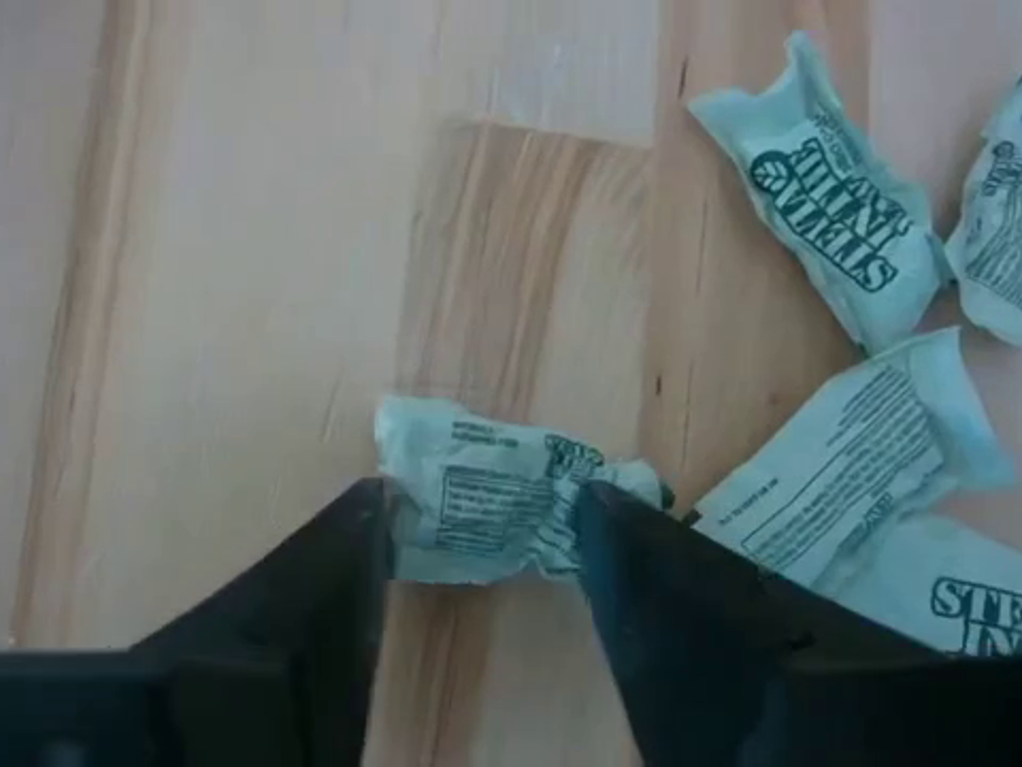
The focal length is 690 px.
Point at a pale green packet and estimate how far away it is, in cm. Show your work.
Position in the image: (846, 214)
Edges: (760, 94), (921, 313)
Apparent size = sqrt((921 - 760)^2 + (313 - 94)^2) = 272 px
Physical size: about 4.9 cm
Depth = focal length * physical size / apparent size = 690 * 4.9 / 272 = 12.4 cm
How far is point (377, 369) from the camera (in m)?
0.117
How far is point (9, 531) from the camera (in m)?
0.108
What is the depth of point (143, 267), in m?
0.115
